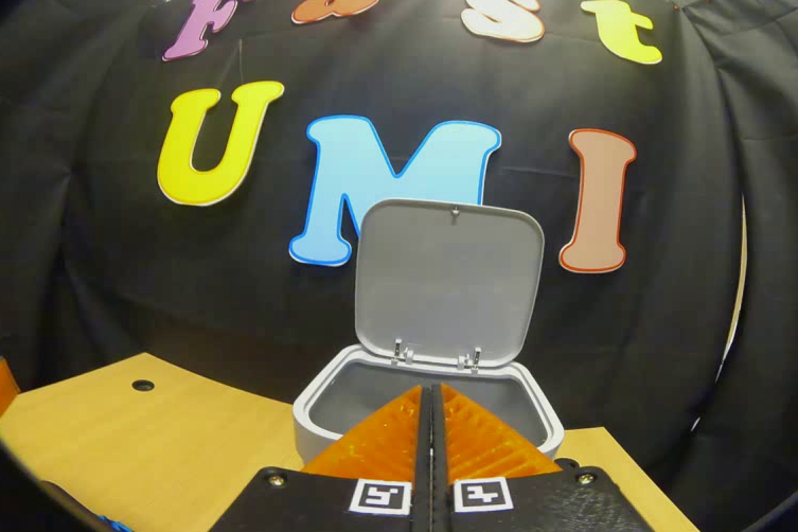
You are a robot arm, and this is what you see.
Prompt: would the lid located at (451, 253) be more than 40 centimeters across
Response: No

